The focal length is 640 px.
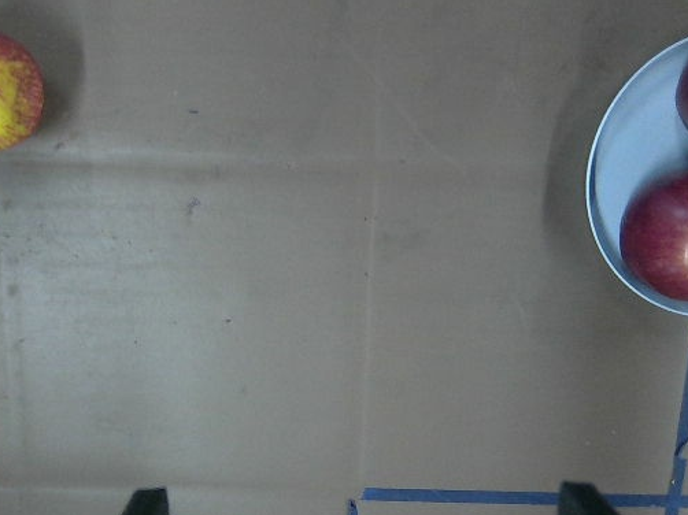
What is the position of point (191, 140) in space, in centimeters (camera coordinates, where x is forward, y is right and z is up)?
(41.7, -10.1, 7.7)

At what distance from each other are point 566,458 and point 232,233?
0.957 feet

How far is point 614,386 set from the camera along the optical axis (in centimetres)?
46.2

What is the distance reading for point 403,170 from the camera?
42.8 centimetres

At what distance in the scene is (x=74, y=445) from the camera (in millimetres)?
449

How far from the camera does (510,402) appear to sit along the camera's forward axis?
46.0cm

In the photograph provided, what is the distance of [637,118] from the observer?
1.393ft

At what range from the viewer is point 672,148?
1.402 ft

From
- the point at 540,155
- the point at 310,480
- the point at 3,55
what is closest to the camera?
the point at 3,55

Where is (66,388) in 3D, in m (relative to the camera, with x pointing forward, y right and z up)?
(0.441, -0.197, -0.093)

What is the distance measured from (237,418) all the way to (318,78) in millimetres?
242

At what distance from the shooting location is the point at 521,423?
1.519ft

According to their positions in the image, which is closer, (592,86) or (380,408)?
(592,86)

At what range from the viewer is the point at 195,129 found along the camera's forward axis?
1.366ft

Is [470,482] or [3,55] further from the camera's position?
[470,482]

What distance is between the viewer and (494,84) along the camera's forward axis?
0.42m

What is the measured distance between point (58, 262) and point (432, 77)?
11.00 inches

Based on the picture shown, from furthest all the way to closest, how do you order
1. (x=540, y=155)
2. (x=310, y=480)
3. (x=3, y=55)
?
(x=310, y=480), (x=540, y=155), (x=3, y=55)

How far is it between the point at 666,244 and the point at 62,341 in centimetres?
39.5

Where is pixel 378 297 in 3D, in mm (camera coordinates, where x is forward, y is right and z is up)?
(442, 24, -28)

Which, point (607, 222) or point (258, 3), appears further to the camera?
point (607, 222)

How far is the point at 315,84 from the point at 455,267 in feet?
0.51

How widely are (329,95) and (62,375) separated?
269 millimetres
